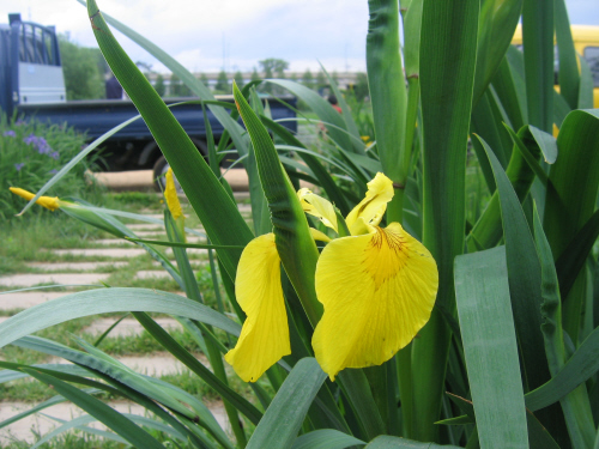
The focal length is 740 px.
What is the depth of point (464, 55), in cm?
39.7
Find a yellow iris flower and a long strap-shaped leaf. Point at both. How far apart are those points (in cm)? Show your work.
Yellow iris flower: at (348, 291), depth ≈ 36.2 cm
Long strap-shaped leaf: at (521, 275), depth ≈ 41.4 cm
Gap in the image plane ≈ 10.1 cm
Depth gap = 41.4 - 36.2 = 5.2 cm
Straight-line distance = √(gap in the image plane² + depth gap²) = √(10.1² + 5.2²) = 11.4 cm
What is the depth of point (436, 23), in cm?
39.2
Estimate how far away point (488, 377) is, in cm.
35.7
